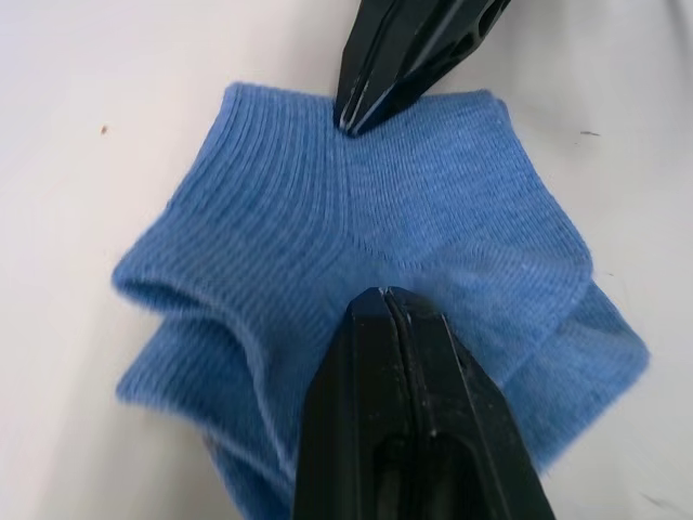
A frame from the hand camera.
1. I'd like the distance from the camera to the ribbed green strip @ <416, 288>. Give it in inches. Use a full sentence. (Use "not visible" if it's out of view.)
not visible
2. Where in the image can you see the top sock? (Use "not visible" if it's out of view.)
<272, 228>
